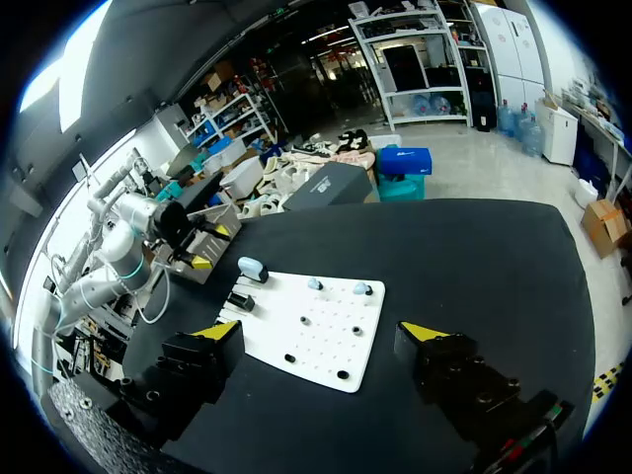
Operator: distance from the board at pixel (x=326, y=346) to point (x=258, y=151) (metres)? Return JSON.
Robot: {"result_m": 3.460}
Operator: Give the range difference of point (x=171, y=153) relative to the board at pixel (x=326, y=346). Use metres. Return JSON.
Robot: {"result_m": 3.334}
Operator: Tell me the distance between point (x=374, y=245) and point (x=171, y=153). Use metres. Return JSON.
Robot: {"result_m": 5.312}
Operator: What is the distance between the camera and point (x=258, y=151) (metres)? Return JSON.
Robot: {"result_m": 3.071}
